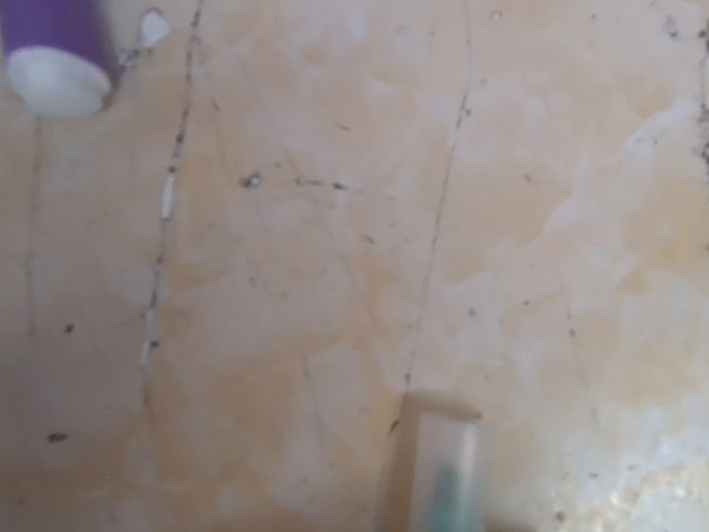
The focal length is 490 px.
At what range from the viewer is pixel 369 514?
3.76 inches

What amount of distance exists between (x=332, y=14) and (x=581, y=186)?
64 mm

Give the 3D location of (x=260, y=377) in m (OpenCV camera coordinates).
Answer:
(-0.018, 0.021, 0.103)

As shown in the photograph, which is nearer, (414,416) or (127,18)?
(414,416)

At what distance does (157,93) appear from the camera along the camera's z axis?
11.5 cm

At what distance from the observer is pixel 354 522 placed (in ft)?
0.314

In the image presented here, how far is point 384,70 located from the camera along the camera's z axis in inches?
4.41

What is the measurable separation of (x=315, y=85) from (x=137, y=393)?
2.69 inches

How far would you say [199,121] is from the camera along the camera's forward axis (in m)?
0.113

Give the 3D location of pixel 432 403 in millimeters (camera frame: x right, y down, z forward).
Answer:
(16, 27, 98)

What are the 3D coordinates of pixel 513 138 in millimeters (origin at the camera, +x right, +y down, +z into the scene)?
(36, -26, 107)

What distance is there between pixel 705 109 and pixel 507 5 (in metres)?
0.051

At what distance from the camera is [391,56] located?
0.112 m

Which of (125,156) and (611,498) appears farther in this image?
(125,156)

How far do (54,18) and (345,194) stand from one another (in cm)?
5.6

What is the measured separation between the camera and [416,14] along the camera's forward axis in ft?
0.373

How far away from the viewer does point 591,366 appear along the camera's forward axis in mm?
96

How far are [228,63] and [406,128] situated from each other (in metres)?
0.038

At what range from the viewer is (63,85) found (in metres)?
0.108
